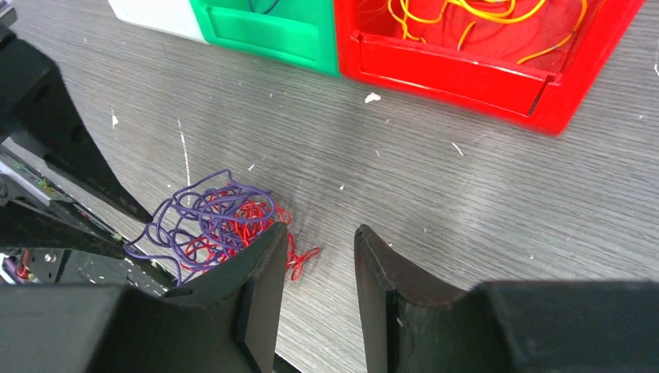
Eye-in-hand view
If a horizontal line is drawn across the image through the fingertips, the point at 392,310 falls below it.
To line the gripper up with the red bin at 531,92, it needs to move 9 cm to the right.
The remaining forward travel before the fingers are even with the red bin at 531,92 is 5 cm.
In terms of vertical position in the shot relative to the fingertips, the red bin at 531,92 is further up.
